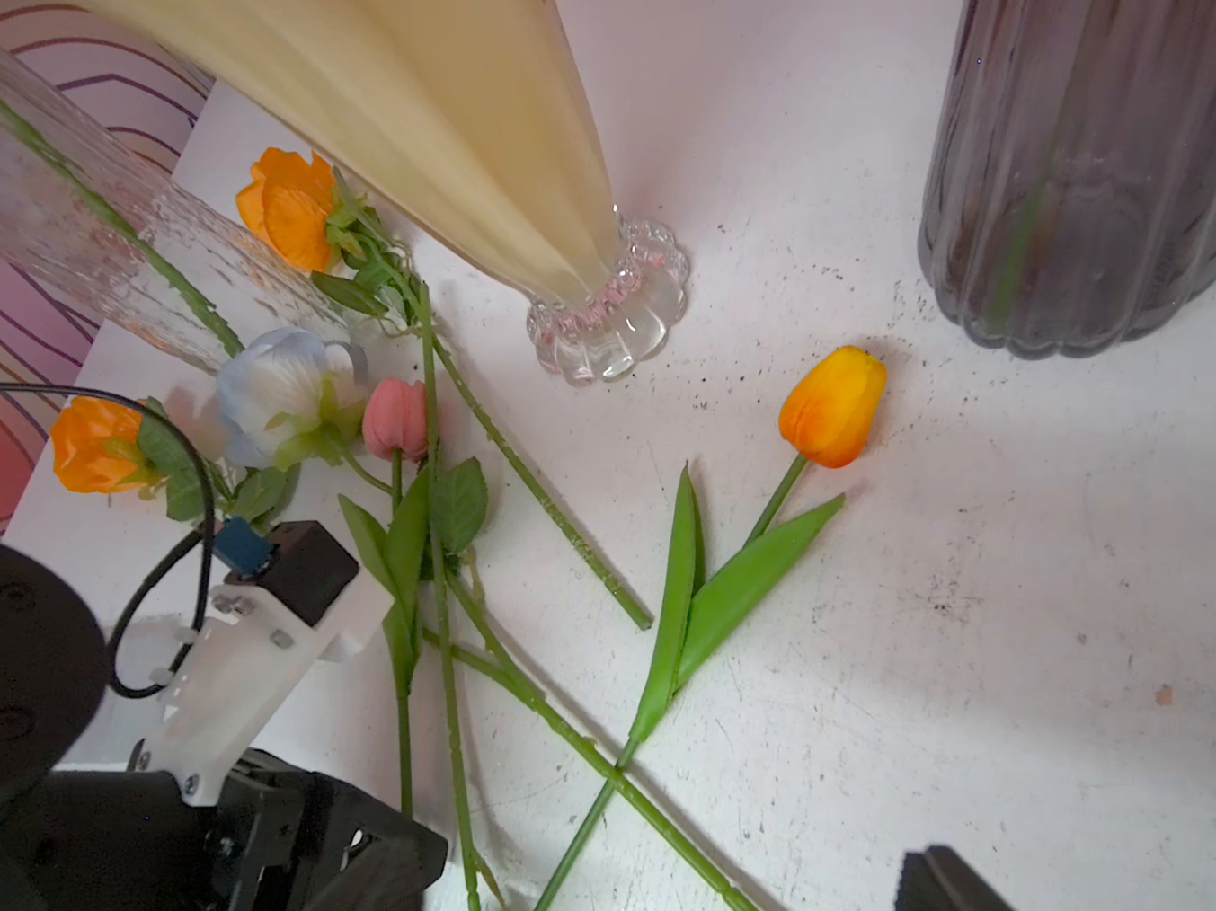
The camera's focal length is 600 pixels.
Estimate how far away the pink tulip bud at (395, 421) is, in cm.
30.8
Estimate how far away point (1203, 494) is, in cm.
20.6
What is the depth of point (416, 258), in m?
0.407
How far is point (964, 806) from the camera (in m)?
0.207
